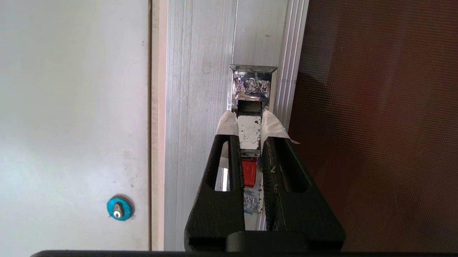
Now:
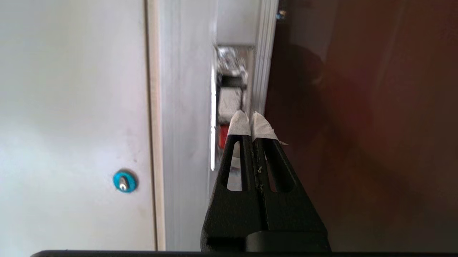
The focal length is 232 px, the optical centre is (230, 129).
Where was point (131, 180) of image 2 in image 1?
[127, 206]
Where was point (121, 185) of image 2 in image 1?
[115, 213]
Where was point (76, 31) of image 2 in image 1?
[69, 44]
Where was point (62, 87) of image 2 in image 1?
[51, 105]
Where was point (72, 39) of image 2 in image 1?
[64, 52]
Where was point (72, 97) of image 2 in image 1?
[62, 116]
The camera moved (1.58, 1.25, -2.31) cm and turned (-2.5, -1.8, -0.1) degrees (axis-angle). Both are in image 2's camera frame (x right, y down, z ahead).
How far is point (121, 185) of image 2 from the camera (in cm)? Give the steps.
Same point in image 1: (115, 213)
Lens distortion: small
Without the rotation = (115, 213) rotated by (2.5, 1.8, 0.1) degrees = (125, 200)
Parallax in y = 200 - 185 = 15 px
Pixels from centre = 200 - 129 = 71 px
Depth = (focal length · move down - pixels from centre · move ahead) / parallax = (232 · 1.25 - 71 · (-2.31)) / 15 = (290 - (-164.01)) / 15 = 454.01 / 15 = 30.3 cm
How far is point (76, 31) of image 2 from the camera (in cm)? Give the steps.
Same point in image 1: (69, 44)
Lens distortion: small
Without the rotation = (69, 44) rotated by (2.5, 1.8, 0.1) degrees = (77, 34)
Parallax in y = 34 - 31 = 3 px, too small to triangulate
Estimated depth ≈ 24.1 cm
